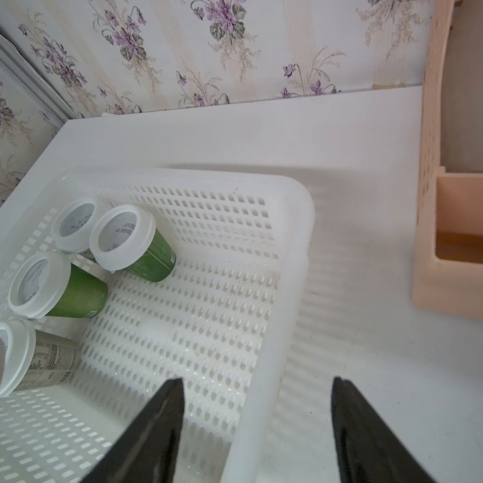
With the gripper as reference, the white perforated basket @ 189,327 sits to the left.
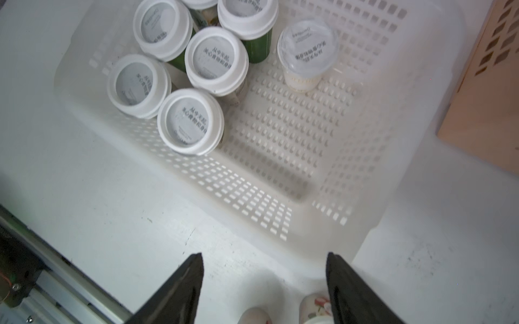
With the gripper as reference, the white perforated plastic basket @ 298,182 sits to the right.
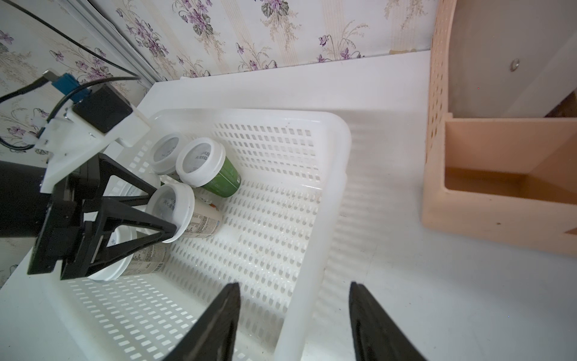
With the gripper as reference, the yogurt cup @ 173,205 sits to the left.
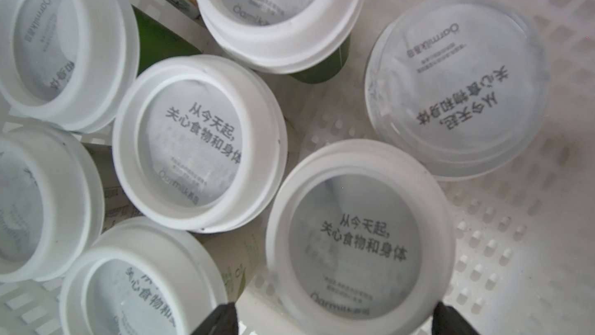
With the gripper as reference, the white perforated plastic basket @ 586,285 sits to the right.
